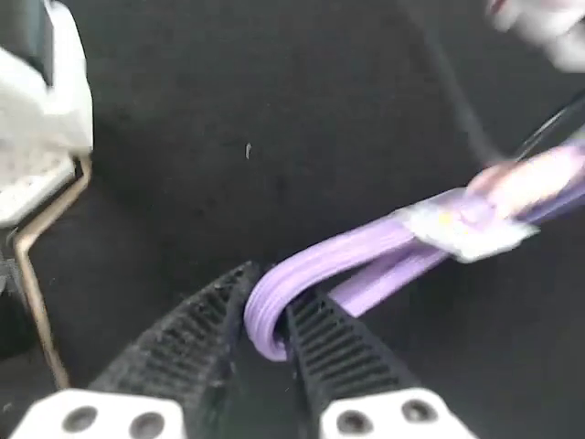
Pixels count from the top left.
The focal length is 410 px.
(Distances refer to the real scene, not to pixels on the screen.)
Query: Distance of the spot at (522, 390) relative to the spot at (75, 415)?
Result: 36.3 cm
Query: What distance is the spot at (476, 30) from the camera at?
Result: 39.7 cm
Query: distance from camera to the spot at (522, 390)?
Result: 34.0 cm
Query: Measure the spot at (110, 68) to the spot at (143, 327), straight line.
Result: 18.0 cm
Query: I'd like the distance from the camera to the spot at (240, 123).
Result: 31.0 cm
